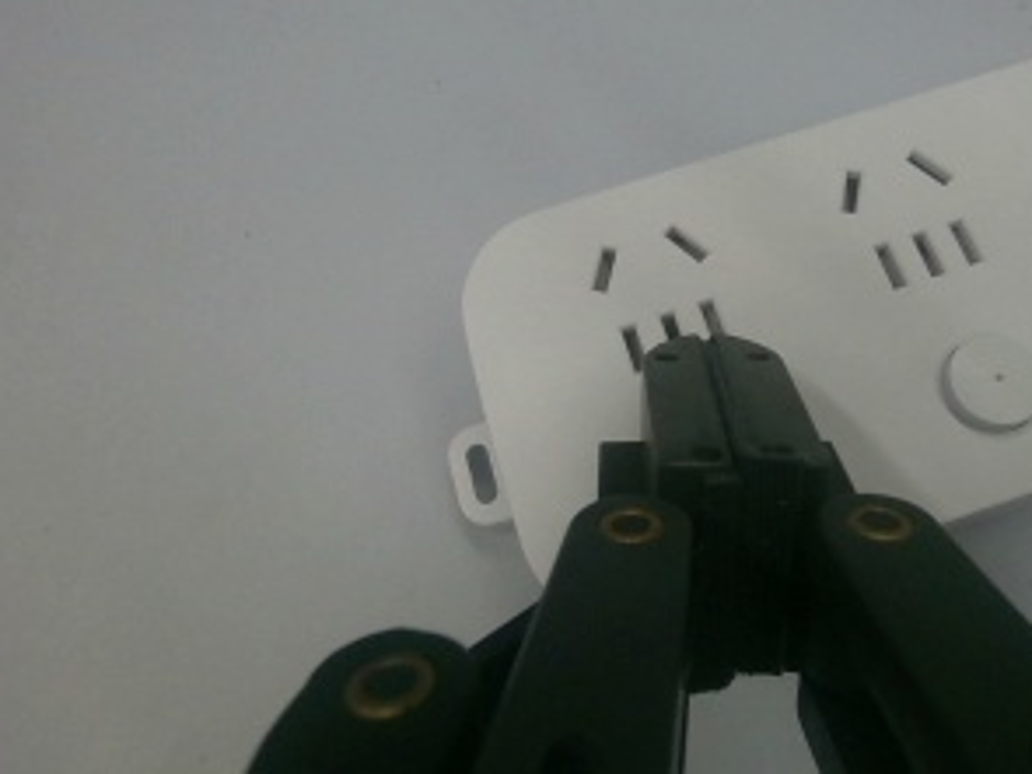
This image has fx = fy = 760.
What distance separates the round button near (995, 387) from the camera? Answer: 11.0 cm
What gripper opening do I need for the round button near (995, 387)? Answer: 1.3 cm
